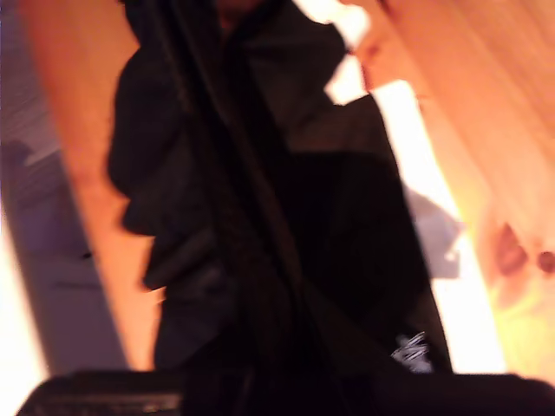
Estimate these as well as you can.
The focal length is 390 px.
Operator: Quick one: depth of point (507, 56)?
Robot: 33.4 cm.
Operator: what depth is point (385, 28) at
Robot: It's about 35.1 cm away.
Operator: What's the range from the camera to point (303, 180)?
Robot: Close to 32.9 cm.
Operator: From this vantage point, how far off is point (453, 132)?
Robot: Depth: 33.0 cm.
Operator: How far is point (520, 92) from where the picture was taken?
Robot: 32.9 cm or so.
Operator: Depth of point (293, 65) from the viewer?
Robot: Maybe 35.1 cm.
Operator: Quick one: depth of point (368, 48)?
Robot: Point (368, 48) sits about 35.0 cm away.
